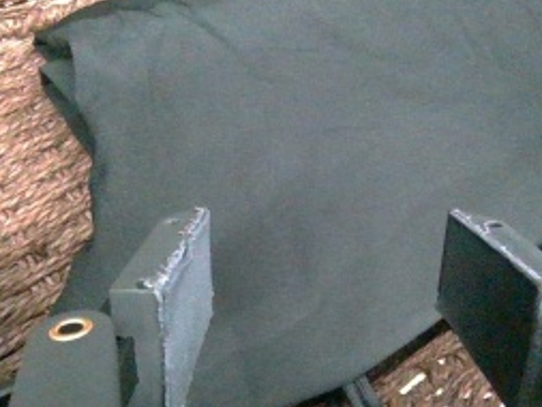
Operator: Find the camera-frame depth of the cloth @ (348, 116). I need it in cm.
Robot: Roughly 21 cm.
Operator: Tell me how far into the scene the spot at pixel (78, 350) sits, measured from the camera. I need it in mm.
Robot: I'd estimate 64 mm.
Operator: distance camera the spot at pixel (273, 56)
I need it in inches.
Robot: Looks like 8 in.
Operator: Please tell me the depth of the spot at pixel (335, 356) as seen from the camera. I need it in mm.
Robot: It's roughly 179 mm from the lens.
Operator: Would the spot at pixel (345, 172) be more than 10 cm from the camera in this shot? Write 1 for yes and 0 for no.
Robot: 1
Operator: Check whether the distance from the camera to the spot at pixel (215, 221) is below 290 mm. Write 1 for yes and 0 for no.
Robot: 1
